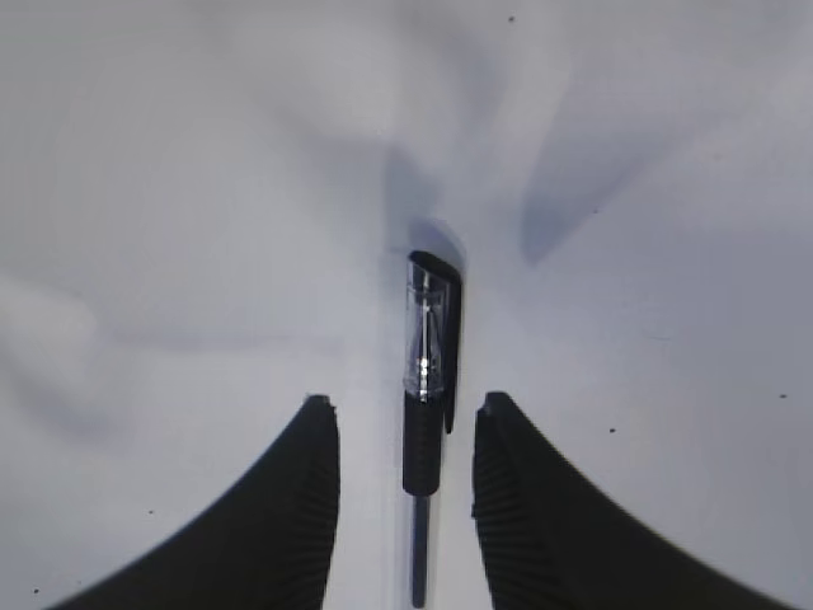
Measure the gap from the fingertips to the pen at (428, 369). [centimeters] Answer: Approx. 3.3 centimeters
